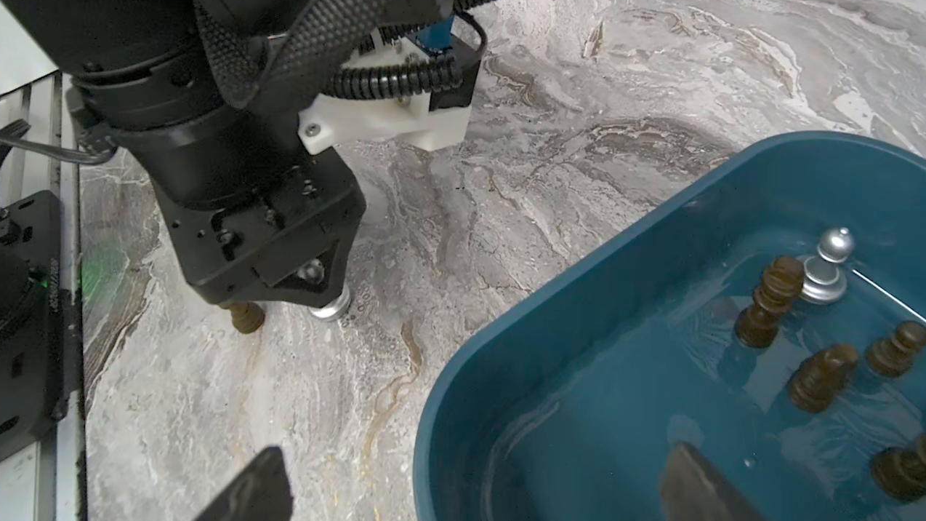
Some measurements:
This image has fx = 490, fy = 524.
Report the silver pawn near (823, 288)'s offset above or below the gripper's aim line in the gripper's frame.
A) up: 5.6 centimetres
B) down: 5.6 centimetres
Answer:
B)
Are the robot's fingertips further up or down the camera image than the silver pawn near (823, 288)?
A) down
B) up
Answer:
A)
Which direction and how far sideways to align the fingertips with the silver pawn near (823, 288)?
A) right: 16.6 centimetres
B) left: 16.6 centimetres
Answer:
A)
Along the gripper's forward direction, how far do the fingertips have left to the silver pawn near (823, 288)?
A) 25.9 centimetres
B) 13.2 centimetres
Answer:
B)
